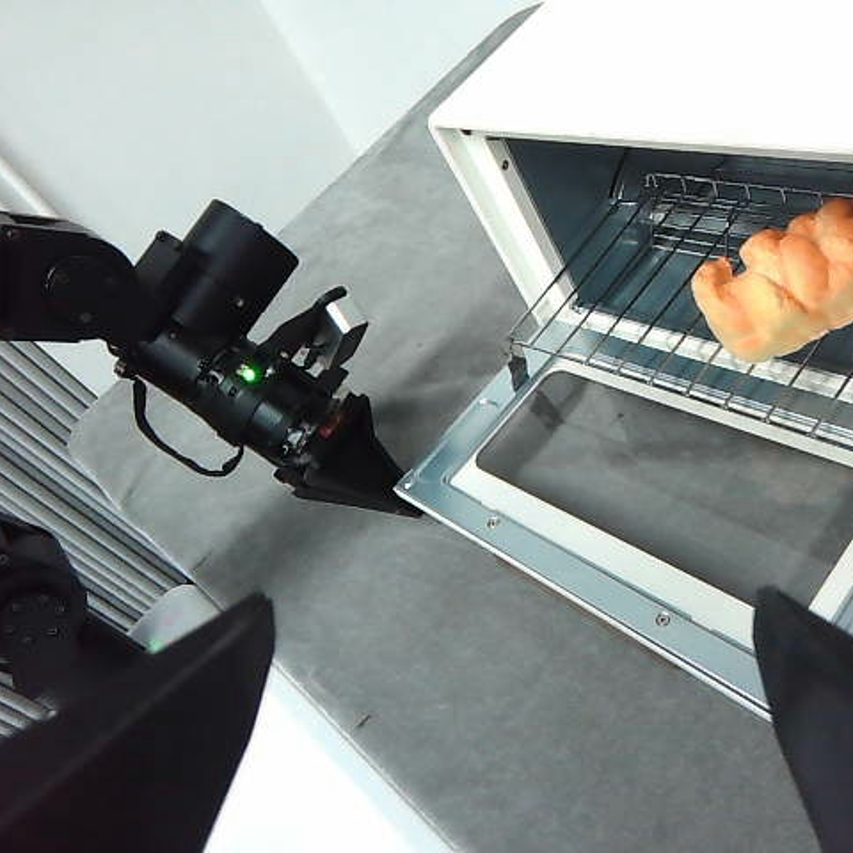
> Tell me if the oven seen at (x=660, y=475) is further right than the fingers. Reply YES or NO.
YES
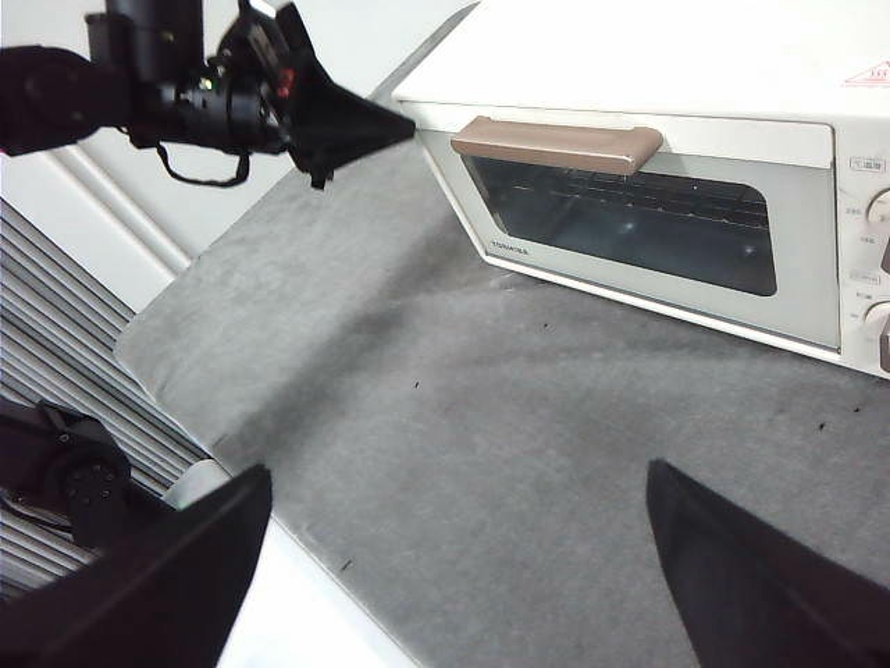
> Tell me if the handle seen at (x=591, y=149) is further right than the fingers. Reply YES or NO.
YES
